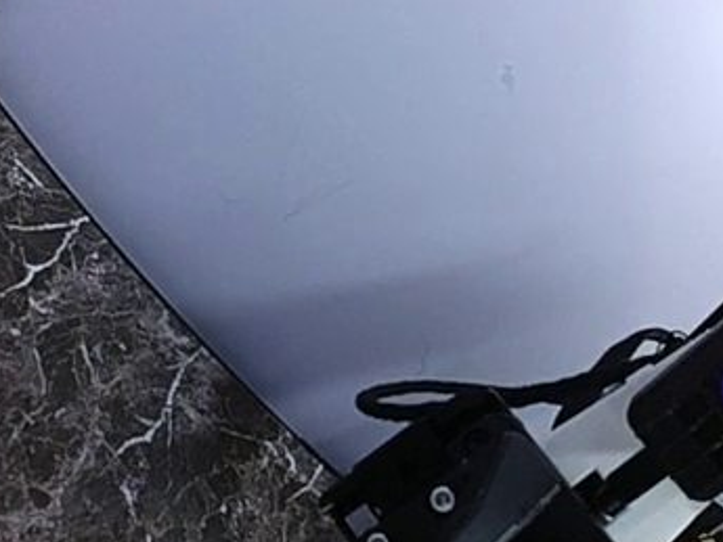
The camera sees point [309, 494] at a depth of 66.8 cm.
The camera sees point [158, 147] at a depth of 74.0 cm.
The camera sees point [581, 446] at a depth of 24.7 cm.
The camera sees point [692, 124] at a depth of 63.2 cm.
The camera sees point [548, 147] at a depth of 66.6 cm.
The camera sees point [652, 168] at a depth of 65.1 cm.
